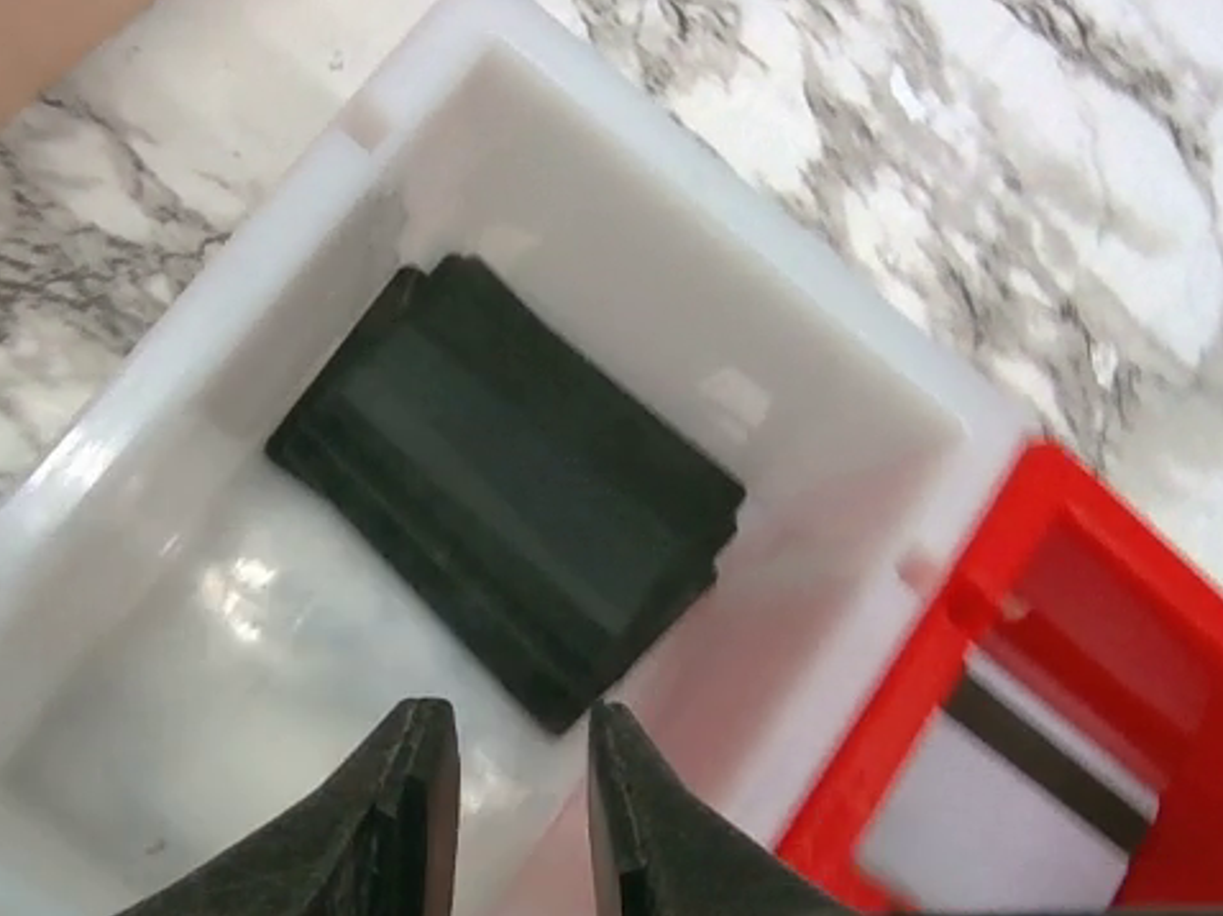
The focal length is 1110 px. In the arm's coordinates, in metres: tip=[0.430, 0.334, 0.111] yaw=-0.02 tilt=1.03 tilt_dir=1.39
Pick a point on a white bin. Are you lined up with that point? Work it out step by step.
White bin: pixel (165, 640)
Where the gripper would land if it went straight down: (429, 733)
Error right in the picture ≈ -0.054 m
Error up in the picture ≈ 0.019 m
Picture right, in the arm's axes = (cos(yaw), sin(yaw)) = (cos(-0.02), sin(-0.02)) = (1.000, -0.020)
Picture up, in the arm's axes = (-sin(yaw), cos(yaw)) = (0.020, 1.000)
Move = error right × picture right + error up × picture up = -0.054 × (1.000, -0.020) + 0.019 × (0.020, 1.000) = (-0.054, 0.020) m
New position = tip + move = (0.430, 0.334) + (-0.054, 0.020) = (0.376, 0.354) m
Length of the move = √((-0.054)² + 0.020²) = 0.058 m
Lined up (within 0.02 m)? 0.058 ≥ 0.02, so no
